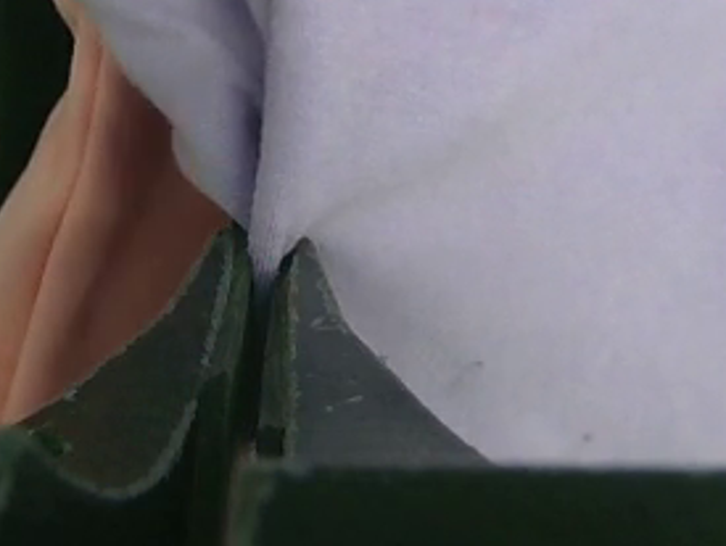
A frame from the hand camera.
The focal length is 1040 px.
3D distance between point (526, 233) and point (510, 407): 1.4 inches
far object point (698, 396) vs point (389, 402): Point (698, 396)
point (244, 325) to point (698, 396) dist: 5.8 inches
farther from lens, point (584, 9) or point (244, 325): Point (584, 9)
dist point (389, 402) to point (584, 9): 4.5 inches
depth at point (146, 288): 7.8 inches
